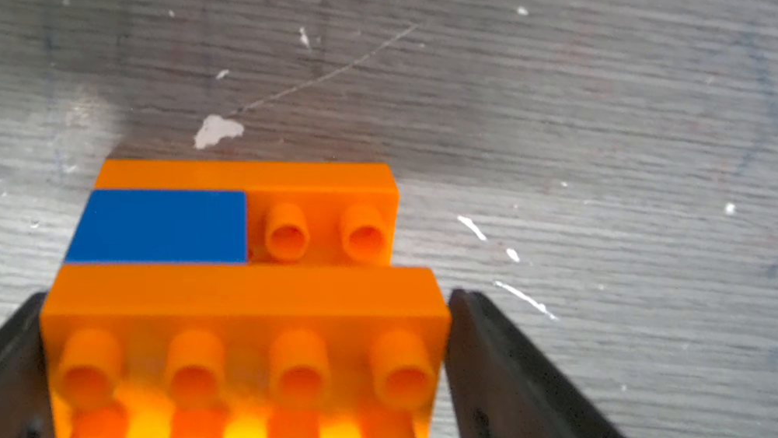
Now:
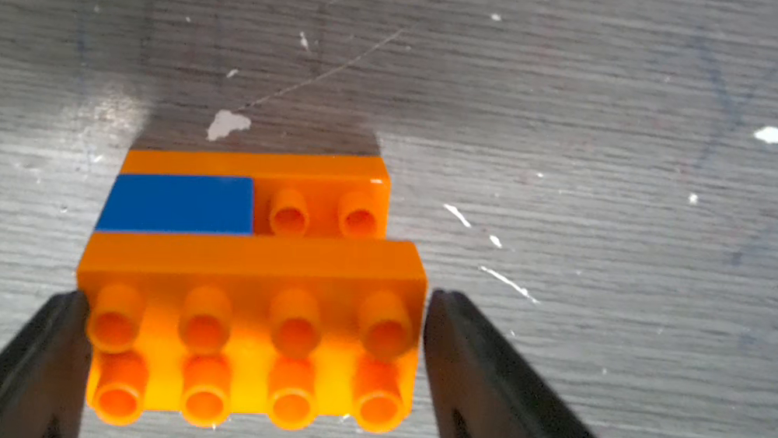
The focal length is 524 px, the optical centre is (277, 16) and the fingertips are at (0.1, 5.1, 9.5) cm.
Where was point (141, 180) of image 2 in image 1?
[118, 196]
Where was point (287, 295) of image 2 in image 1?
[288, 337]
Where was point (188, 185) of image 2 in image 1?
[173, 202]
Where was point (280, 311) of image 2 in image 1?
[281, 358]
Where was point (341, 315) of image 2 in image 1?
[351, 359]
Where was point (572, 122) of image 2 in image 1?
[602, 127]
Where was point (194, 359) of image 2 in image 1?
[182, 411]
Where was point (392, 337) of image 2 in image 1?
[411, 385]
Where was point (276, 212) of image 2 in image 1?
[272, 230]
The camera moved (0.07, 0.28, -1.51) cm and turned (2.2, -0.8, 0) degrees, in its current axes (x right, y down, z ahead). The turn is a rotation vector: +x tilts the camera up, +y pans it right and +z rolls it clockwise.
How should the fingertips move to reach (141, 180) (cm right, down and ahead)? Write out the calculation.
Match in image 1: (118, 196)
Lens distortion: small
Without the rotation = (118, 196) rotated by (-2.2, 0.8, 0) degrees = (124, 218)
Disparity in y = 218 - 180 = 38 px
Pixels from centre = 218 - 16 = 202 px
Depth = (focal length · move down - pixels from centre · move ahead) / disparity = (524 · 0.28 - 202 · (-1.51)) / 38 = (146.72 - (-305.02)) / 38 = 451.74 / 38 = 11.9 cm
Right of the camera ≈ -3.1 cm
Down from the camera ≈ 3.5 cm
Offset = (right, down, depth) - fingertips = (-3.1, 3.5, 11.9) - (0.1, 5.1, 9.5) = (-3.2, -1.6, 2.4) cm
Would the fingertips close on that exact spot? no
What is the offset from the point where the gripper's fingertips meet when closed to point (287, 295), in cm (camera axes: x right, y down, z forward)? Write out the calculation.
Match in image 1: (288, 337)
Lens distortion: small
Without the rotation = (288, 337) rotated by (-2.2, 0.8, 0) degrees = (296, 365)
Disparity in y = 365 - 295 = 70 px
Pixels from centre = 365 - 16 = 349 px
Depth = (focal length · move down - pixels from centre · move ahead) / disparity = (524 · 0.28 - 349 · (-1.51)) / 70 = (146.72 - (-526.99)) / 70 = 673.71 / 70 = 9.6 cm
Right of the camera ≈ 0.2 cm
Down from the camera ≈ 4.8 cm
Offset = (right, down, depth) - fingertips = (0.2, 4.8, 9.6) - (0.1, 5.1, 9.5) = (0.1, -0.3, 0.1) cm
Would the fingertips close on that exact spot? yes
